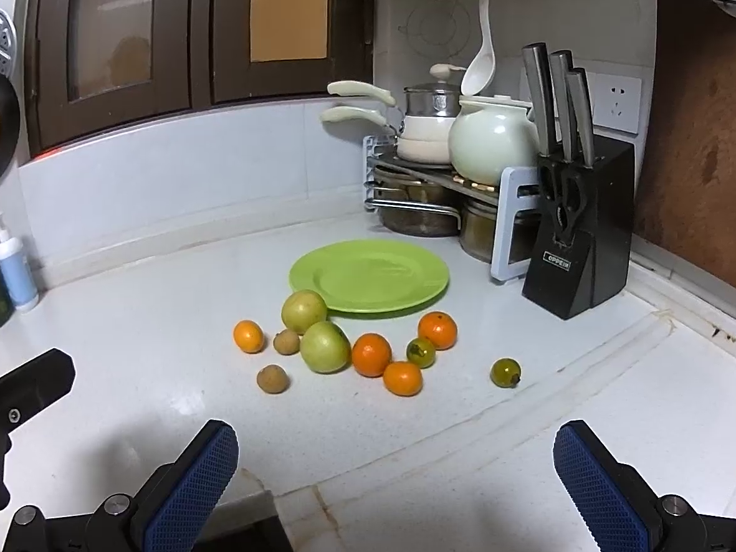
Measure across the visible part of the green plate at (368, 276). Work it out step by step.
Physical size ≈ 22.1 cm
Opposite edges: (289, 276), (448, 276)
Apparent size = 448 − 289 = 159 px
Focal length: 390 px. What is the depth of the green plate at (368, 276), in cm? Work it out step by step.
Depth = focal length × physical size ÷ apparent size = 390 × 22.1 ÷ 159 = 54.2 cm
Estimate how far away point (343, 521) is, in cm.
24.1
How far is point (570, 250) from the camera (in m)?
0.443
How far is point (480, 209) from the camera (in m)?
0.579
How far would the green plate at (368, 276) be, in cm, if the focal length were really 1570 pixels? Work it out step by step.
Depth = focal length × physical size ÷ apparent size = 1570 × 22.1 ÷ 159 = 218.2 cm
